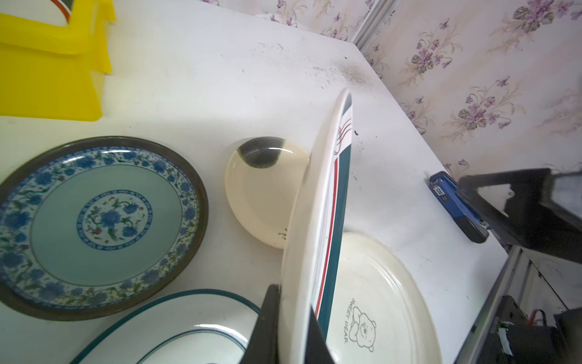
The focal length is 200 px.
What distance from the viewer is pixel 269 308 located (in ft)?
0.252

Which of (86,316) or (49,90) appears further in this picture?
(49,90)

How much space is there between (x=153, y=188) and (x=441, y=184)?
1.732ft

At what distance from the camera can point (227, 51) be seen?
377 millimetres

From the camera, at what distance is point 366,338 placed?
0.238 m

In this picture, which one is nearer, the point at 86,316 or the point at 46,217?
the point at 86,316

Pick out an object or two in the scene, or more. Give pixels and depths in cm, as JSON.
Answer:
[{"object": "teal patterned plate", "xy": [104, 220], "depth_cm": 18.3}]

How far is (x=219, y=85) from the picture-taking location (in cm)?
32.6

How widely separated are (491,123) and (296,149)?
570 millimetres

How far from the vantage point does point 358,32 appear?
720 millimetres

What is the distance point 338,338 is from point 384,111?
1.681ft

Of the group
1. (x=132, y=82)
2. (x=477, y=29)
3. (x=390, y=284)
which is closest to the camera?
(x=132, y=82)

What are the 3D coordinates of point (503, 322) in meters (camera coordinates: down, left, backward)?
(0.224, -0.364, -0.342)

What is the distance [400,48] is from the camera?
660 mm

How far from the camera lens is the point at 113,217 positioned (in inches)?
7.36

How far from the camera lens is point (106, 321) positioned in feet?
0.515

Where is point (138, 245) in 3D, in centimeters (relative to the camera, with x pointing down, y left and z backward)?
(5.6, 13.5, -18.5)

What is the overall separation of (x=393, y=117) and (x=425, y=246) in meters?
0.334
